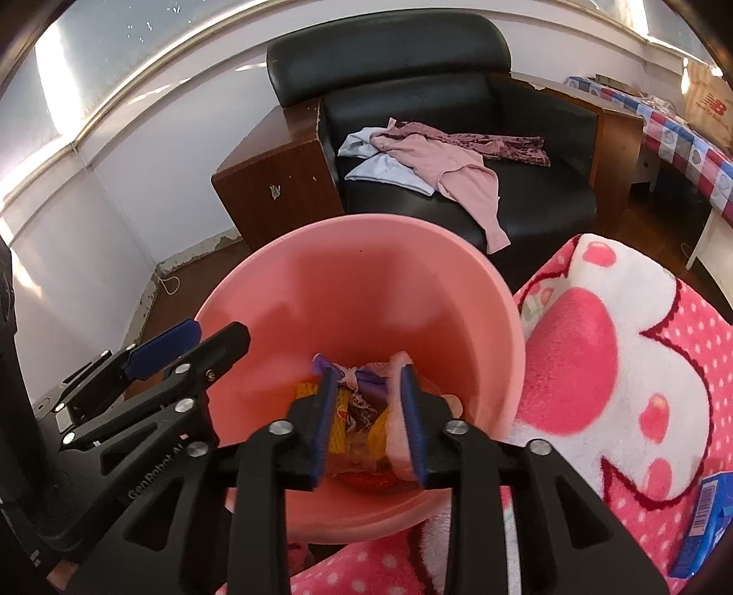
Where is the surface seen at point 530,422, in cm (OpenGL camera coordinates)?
(8.3, -6.2, -11.8)

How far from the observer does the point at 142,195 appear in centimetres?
96.1

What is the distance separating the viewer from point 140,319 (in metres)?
1.067

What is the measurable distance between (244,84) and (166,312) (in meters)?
1.053

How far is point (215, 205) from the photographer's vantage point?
113.0 centimetres

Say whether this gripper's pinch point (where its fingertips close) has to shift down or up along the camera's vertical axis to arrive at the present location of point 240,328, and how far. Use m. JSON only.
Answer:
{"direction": "up", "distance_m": 0.023}

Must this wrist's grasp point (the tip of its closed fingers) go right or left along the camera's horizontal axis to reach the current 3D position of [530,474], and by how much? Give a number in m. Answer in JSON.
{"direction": "right", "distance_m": 0.043}

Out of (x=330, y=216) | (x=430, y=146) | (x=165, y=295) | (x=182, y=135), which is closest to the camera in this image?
(x=330, y=216)

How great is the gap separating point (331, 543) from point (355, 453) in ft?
0.647

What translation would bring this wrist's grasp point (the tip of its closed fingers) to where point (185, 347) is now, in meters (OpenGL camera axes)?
(-0.113, 0.009, -0.017)

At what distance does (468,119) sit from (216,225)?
46.80 inches

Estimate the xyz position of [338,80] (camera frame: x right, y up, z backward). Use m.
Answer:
(-0.088, 0.662, -0.651)

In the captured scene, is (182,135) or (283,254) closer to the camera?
(283,254)

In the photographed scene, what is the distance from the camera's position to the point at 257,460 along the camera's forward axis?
0.063 m

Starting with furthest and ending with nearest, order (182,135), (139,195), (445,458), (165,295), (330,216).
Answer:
(165,295)
(139,195)
(182,135)
(330,216)
(445,458)

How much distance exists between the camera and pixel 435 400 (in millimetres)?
98

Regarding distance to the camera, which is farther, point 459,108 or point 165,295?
point 165,295

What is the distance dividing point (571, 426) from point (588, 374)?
0.033 metres

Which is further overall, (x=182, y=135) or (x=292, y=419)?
(x=182, y=135)

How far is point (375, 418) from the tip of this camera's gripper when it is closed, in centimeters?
21.1

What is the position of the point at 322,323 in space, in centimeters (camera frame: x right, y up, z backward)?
(-4.6, -2.2, -28.7)

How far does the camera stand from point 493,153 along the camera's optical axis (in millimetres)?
526

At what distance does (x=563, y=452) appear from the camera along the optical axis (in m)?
0.106

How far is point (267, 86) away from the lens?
0.776 m

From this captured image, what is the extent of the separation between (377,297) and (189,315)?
108.4cm

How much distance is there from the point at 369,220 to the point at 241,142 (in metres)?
0.455

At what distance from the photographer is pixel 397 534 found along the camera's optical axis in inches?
3.96
